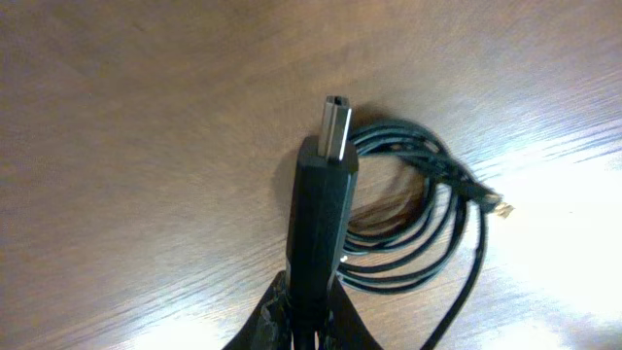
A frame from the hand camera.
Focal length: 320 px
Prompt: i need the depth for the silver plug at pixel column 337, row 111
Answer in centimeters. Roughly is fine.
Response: 6

